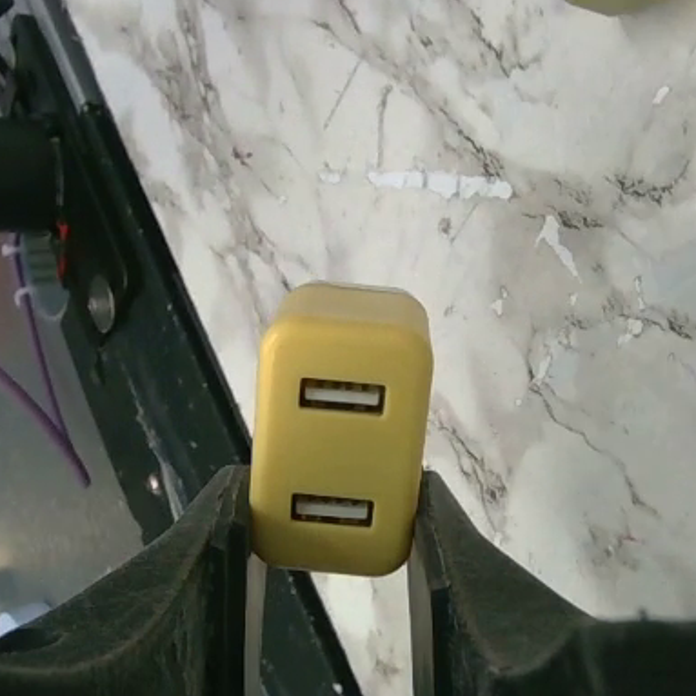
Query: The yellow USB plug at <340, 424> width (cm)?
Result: 2.5 cm.
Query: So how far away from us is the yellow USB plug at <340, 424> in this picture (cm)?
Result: 11.6 cm.
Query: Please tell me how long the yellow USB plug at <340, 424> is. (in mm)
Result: 45 mm.
